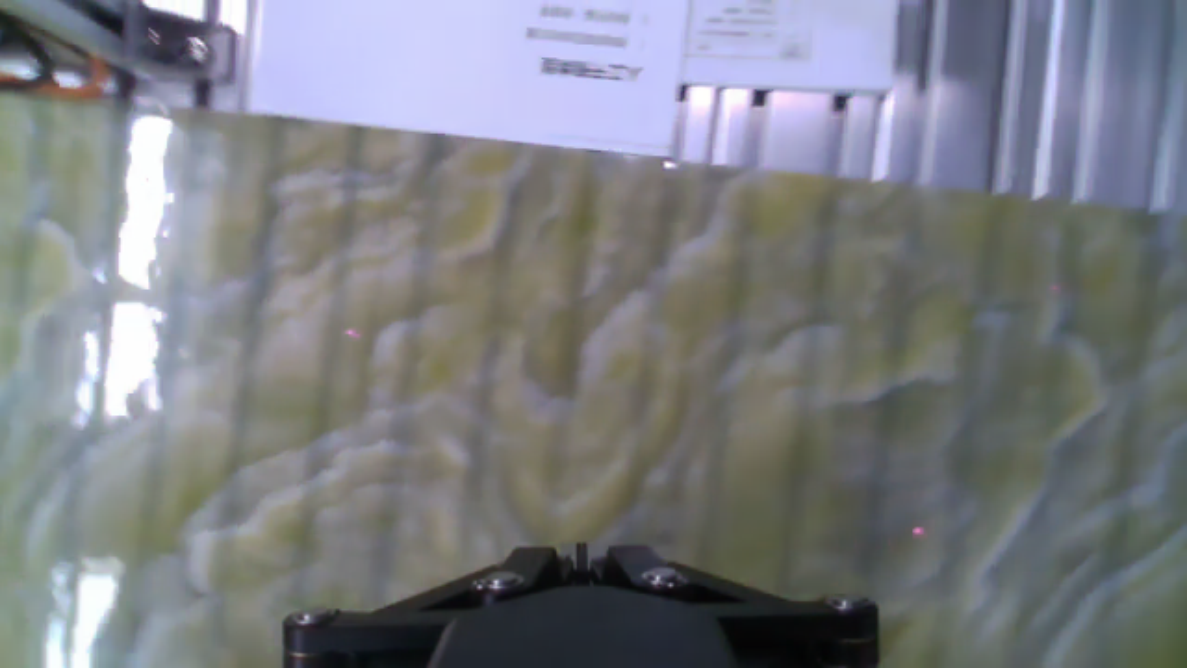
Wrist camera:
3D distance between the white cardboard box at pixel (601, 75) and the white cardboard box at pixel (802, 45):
9.9 centimetres
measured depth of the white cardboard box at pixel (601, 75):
41.3 centimetres
